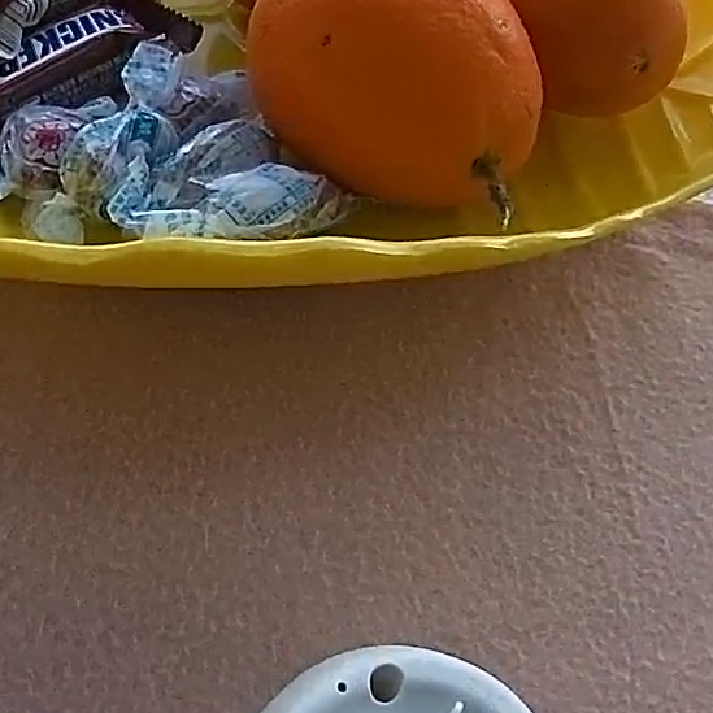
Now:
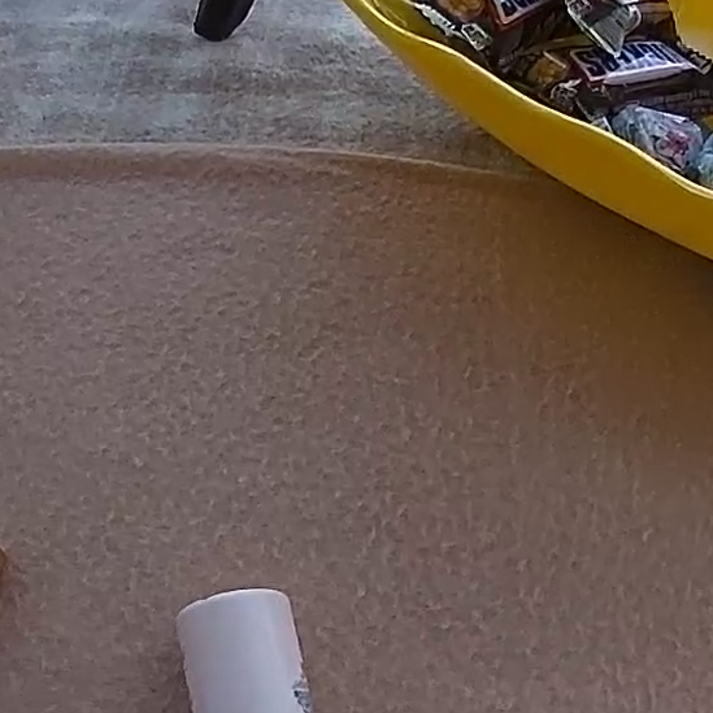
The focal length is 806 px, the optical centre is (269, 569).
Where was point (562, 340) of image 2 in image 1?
out of view
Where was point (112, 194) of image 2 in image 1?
out of view
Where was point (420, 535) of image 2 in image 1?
out of view
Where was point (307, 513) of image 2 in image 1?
out of view
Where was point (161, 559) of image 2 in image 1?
out of view
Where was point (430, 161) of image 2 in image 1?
out of view
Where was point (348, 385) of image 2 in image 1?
out of view
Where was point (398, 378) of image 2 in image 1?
out of view
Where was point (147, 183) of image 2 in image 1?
out of view
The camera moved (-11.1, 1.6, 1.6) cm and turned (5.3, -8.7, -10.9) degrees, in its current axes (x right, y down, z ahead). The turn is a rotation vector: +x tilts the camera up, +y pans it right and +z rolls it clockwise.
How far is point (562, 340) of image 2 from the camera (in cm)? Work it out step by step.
Same point in image 1: out of view, so can't triangulate
Depth by eye ~ 17.1 cm
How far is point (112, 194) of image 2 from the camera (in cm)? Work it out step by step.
Same point in image 1: out of view, so can't triangulate
Depth by eye ~ 19.3 cm
